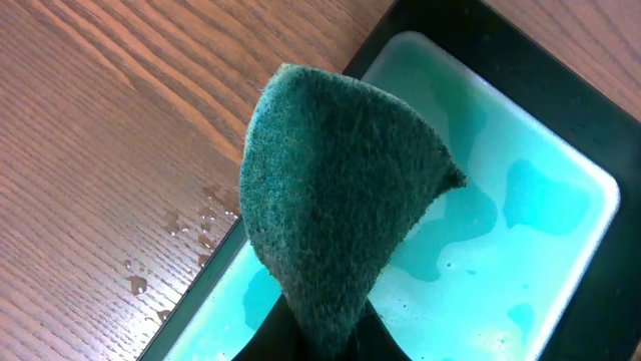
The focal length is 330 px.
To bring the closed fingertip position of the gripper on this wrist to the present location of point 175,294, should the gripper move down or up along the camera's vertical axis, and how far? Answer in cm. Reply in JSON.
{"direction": "down", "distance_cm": 2.5}

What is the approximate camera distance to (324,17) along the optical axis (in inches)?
7.39

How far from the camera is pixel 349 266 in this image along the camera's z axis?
7.0 centimetres

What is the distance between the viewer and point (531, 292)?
186 millimetres

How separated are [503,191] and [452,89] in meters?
0.066

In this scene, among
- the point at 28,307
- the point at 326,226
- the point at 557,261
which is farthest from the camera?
the point at 557,261

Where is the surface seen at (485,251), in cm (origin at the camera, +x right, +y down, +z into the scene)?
(9.3, 4.0, 18.5)

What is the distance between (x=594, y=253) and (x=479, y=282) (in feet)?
0.242

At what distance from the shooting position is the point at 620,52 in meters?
0.210

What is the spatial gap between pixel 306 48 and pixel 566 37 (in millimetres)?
167

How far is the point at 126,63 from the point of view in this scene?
172mm

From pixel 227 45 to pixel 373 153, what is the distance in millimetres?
142

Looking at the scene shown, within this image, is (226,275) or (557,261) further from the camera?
(557,261)

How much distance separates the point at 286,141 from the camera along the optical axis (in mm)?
73

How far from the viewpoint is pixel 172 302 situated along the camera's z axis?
16.6 centimetres

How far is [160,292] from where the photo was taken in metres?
0.166

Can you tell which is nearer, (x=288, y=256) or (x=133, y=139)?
(x=288, y=256)

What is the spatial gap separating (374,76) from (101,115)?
5.80 inches

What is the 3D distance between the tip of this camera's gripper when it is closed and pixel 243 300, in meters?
0.085

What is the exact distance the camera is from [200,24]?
0.179 m

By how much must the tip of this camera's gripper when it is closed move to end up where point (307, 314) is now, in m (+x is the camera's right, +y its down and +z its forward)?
(-0.002, -0.006, -0.027)

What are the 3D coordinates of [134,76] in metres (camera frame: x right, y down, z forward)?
(-0.101, -0.056, 0.172)

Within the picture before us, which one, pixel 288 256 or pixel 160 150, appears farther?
pixel 160 150

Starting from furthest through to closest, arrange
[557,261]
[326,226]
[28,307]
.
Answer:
[557,261], [28,307], [326,226]

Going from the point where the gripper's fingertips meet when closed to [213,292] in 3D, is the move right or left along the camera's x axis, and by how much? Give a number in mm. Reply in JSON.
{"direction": "left", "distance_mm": 54}

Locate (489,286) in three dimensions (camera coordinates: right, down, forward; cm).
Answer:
(9.4, 6.0, 18.4)
